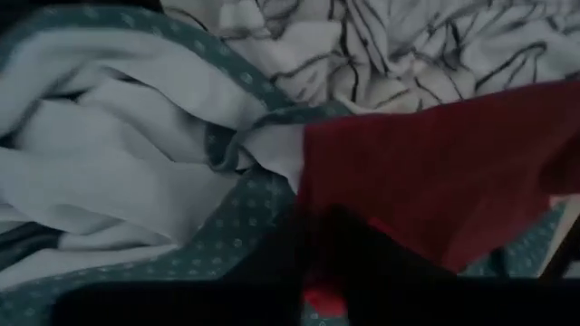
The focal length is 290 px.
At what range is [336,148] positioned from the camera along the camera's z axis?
105 mm

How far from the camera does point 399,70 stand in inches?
4.24

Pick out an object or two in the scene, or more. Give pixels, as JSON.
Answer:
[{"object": "red cloth", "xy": [363, 213]}]

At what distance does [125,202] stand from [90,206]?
11 millimetres

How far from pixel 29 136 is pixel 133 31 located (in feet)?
0.165

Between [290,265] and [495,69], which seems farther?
[495,69]

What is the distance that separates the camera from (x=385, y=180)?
10.6 centimetres

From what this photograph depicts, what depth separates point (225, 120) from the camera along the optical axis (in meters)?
0.105

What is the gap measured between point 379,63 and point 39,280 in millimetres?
147

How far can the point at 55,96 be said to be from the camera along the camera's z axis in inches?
4.02

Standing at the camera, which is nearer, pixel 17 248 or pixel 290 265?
pixel 290 265

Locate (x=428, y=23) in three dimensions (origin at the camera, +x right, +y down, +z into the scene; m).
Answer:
(0.049, -0.051, 0.105)

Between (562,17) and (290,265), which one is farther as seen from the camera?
(562,17)

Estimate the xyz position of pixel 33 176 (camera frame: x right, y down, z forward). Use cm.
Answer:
(-8.4, 0.3, 9.4)

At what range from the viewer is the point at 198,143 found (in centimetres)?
10.5

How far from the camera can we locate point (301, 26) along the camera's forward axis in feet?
0.294

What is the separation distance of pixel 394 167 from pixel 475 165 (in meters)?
0.030

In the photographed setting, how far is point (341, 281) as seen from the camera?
8.7 centimetres
